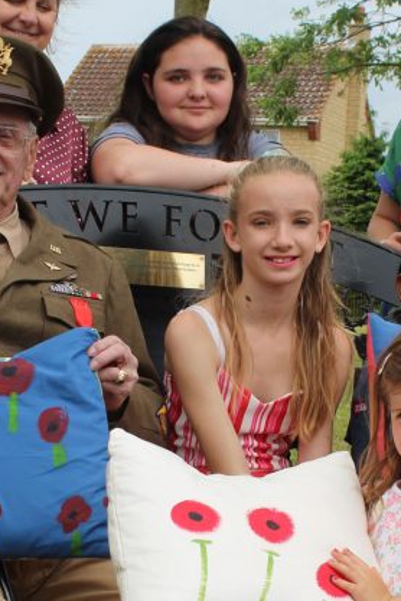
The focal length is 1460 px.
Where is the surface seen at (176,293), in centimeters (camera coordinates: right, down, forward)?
(-7, -2, 407)

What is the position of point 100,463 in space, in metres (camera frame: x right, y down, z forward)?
(-0.21, 0.34, 3.00)

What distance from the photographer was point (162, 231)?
399 cm

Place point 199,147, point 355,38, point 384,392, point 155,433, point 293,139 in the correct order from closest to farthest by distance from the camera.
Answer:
1. point 384,392
2. point 155,433
3. point 199,147
4. point 355,38
5. point 293,139

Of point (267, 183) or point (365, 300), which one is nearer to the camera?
point (267, 183)

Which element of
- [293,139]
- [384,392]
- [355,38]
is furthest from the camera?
[293,139]

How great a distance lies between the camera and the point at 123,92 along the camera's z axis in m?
4.07

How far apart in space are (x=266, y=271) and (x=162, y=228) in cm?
76

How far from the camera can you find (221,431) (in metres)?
3.23

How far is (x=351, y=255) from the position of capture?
4048 mm

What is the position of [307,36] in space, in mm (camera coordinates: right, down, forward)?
(1125, -2751, 15591)

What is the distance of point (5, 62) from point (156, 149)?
0.68 meters

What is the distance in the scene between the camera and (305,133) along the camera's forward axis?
117ft

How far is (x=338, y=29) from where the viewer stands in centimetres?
1564

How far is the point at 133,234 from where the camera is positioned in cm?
397

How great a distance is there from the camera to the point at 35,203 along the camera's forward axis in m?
3.90

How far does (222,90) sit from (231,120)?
141 millimetres

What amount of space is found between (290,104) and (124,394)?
13938mm

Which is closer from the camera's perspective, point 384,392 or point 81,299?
point 384,392

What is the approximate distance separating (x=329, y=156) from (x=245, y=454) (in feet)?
117

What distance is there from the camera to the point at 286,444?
338 cm

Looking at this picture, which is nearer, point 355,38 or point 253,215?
point 253,215

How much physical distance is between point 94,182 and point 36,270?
730 mm
